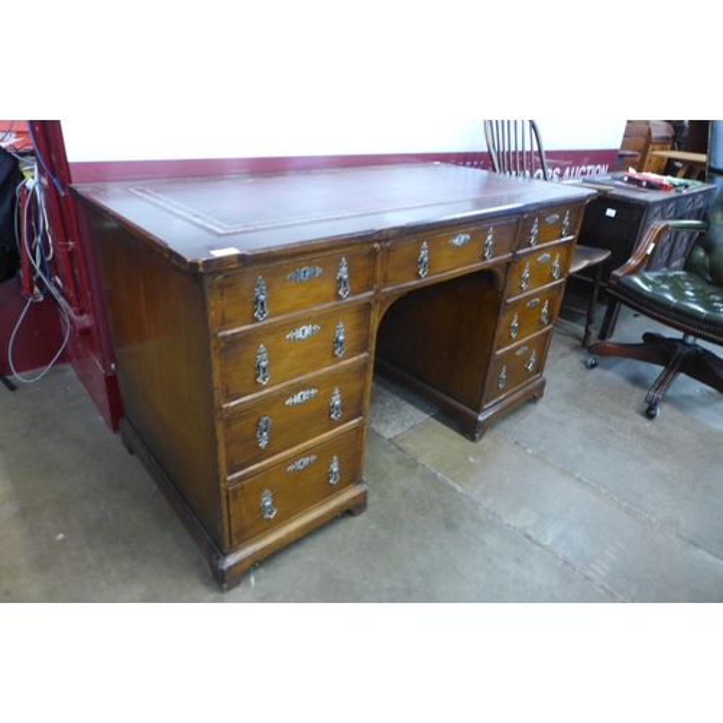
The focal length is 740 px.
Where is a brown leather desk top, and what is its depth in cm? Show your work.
Pixel: (307, 207)
Endpoints: (81, 194), (589, 190)
Span in pixels = sqrt((589 - 81)^2 + (194 - 190)^2) = 508 px
Physical span ≈ 136.1 cm
Depth = focal length * physical span / span in pixels = 740 * 136.1 / 508 = 198.3 cm
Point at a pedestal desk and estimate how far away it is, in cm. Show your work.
Pixel: (317, 324)
Endpoints: (126, 402), (582, 216)
Span in pixels = sqrt((582 - 126)^2 + (402 - 216)^2) = 492 px
Physical span ≈ 131.8 cm
Depth = focal length * physical span / span in pixels = 740 * 131.8 / 492 = 198.2 cm
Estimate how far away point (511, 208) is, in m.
2.146
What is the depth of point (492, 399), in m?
2.638
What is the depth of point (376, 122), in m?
2.656
